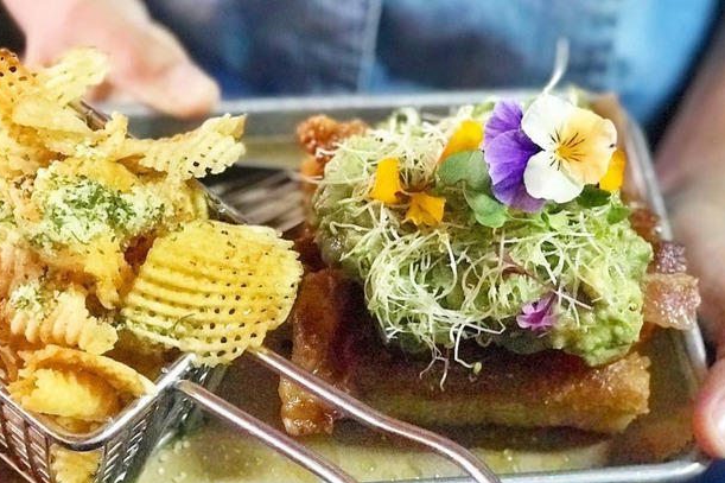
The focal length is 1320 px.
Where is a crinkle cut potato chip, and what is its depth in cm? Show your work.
Location: (212, 290)
Edges: (122, 316), (300, 266)
Size in the image = √((300 - 122)² + (316 - 266)²) = 185 px
True size ≈ 5.6 cm
Distance from the camera = focal length · true size / size in the image = 1320 · 5.6 / 185 = 40.0 cm
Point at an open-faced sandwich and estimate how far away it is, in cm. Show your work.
Location: (479, 271)
Edges: (298, 246), (697, 292)
Size in the image = √((697 - 298)² + (292 - 246)²) = 402 px
True size ≈ 13.2 cm
Distance from the camera = focal length · true size / size in the image = 1320 · 13.2 / 402 = 43.3 cm
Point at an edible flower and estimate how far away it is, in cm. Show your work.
Location: (509, 157)
Edges: (500, 101), (517, 208)
Size in the image = √((517 - 500)² + (208 - 101)²) = 108 px
True size ≈ 3.4 cm
Distance from the camera = focal length · true size / size in the image = 1320 · 3.4 / 108 = 41.6 cm
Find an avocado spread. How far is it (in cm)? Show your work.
Location: (477, 253)
Edges: (318, 189), (641, 315)
Size in the image = √((641 - 318)² + (315 - 189)²) = 347 px
True size ≈ 11.2 cm
Distance from the camera = focal length · true size / size in the image = 1320 · 11.2 / 347 = 42.6 cm
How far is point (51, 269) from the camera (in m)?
0.40
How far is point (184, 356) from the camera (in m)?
0.40
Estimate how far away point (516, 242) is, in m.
0.42
